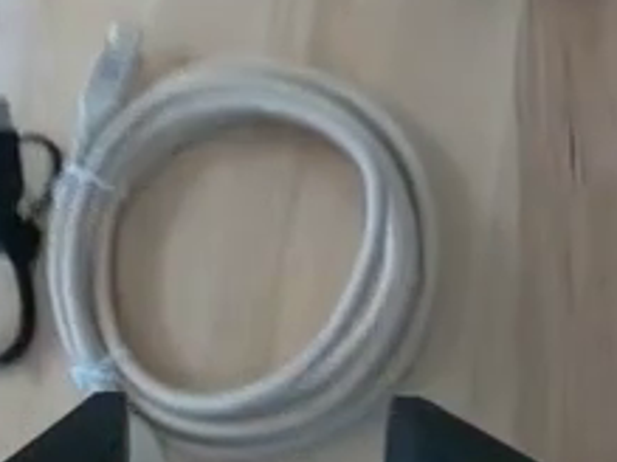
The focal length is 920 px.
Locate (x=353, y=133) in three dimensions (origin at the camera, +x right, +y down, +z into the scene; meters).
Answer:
(0.013, -0.031, 0.306)

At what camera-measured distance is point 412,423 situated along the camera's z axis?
0.330 feet

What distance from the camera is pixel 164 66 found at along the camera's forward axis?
354 millimetres

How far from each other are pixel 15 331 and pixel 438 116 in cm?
17.3

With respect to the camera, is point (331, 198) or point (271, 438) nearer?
point (271, 438)

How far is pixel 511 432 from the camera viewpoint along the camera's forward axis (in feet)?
0.947

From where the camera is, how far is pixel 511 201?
1.008 feet

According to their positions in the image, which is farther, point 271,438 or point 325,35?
point 325,35

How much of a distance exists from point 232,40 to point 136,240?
0.274ft

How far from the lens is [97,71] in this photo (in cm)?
34.2

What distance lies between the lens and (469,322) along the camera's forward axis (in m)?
0.300

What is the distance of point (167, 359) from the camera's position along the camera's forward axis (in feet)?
1.057

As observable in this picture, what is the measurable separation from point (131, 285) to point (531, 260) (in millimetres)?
139

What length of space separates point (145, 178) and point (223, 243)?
4.2 centimetres

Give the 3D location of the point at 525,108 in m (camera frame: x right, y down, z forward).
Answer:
(0.069, -0.039, 0.314)

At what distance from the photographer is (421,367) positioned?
300 millimetres

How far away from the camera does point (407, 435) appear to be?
100mm

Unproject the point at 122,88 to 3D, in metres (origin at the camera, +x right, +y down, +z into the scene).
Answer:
(-0.070, -0.053, 0.341)

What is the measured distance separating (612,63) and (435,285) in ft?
0.295

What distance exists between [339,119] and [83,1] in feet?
0.437

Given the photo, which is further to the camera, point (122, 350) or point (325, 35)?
point (325, 35)
